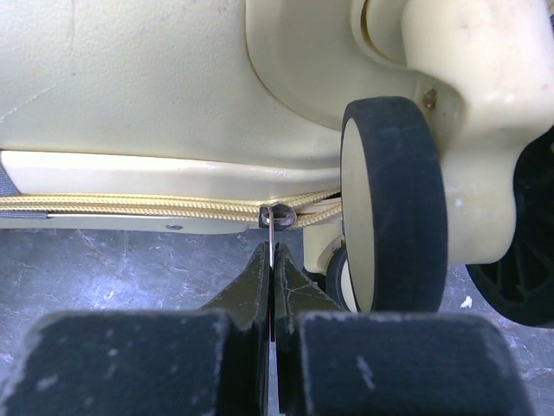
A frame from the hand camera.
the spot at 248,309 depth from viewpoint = 3.1 inches
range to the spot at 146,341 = 1.3 inches
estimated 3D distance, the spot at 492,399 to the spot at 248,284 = 2.8 inches
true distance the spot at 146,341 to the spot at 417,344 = 1.0 inches
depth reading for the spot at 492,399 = 1.1 inches
